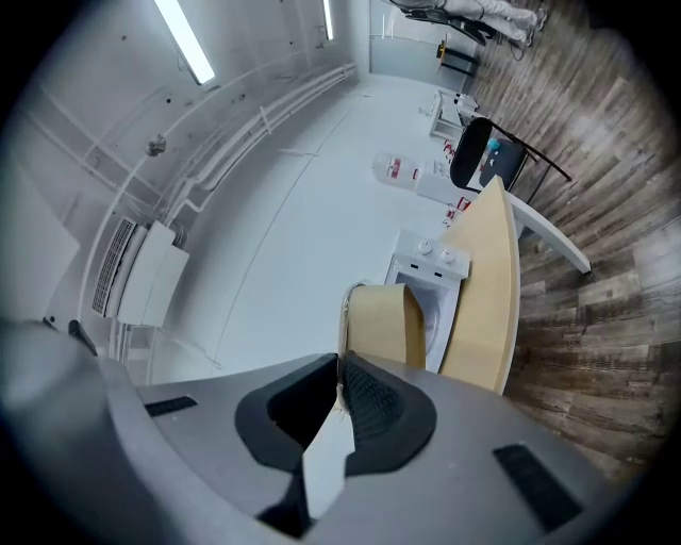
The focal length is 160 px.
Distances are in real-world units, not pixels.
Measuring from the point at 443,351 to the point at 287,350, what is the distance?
3.765 ft

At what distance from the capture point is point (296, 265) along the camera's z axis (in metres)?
1.39

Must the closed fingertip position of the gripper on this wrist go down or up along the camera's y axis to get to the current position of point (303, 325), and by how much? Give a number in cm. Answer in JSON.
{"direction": "down", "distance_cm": 37.0}

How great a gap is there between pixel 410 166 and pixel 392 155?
0.701 feet

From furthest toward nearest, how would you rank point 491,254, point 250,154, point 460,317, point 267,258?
point 250,154, point 267,258, point 460,317, point 491,254

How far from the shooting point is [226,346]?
1224 millimetres

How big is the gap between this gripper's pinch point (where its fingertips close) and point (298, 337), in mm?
1248

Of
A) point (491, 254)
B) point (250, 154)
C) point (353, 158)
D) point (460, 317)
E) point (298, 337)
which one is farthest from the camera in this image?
point (250, 154)

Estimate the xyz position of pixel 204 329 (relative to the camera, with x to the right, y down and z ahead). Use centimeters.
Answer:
(-138.4, 57.4, 128.5)

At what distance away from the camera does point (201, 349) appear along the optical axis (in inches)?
48.39

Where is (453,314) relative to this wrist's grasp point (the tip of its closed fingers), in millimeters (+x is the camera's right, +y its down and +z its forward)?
(339, 72, 308)

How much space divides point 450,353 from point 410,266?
284mm

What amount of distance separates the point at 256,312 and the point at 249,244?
700mm

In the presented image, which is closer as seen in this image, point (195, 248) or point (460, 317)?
point (460, 317)

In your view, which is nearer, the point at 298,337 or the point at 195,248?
the point at 298,337

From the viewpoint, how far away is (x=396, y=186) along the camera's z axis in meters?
1.57

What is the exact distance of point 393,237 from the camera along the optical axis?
55.39 inches

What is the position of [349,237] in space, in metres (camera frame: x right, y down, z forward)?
(0.068, -0.314, 1.432)

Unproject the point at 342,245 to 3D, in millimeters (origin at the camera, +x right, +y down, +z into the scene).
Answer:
(1, -242, 1416)

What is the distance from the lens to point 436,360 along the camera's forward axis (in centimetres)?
39.6

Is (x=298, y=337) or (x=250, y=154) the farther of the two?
(x=250, y=154)

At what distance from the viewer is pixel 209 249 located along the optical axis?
5.059 feet

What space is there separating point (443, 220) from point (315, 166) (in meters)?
1.58

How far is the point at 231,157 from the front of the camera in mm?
1339

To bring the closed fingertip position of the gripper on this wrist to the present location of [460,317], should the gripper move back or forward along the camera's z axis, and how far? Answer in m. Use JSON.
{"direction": "forward", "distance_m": 0.299}

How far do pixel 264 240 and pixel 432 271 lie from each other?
1.51m

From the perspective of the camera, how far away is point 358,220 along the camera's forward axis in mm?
1477
